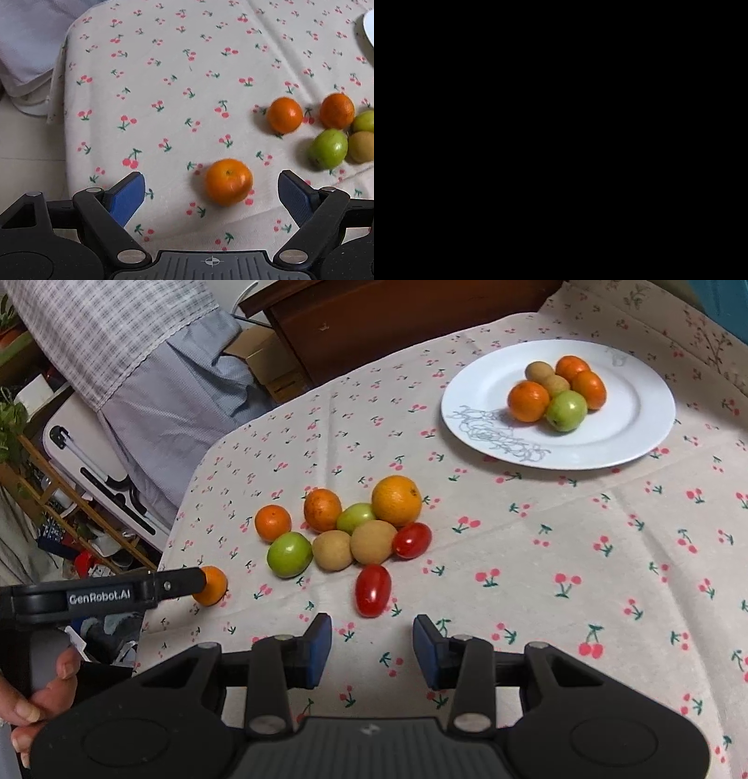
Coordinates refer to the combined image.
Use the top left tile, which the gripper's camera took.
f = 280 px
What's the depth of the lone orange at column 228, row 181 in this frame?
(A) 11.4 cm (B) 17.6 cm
B

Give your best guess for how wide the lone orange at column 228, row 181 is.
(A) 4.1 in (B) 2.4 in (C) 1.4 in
C

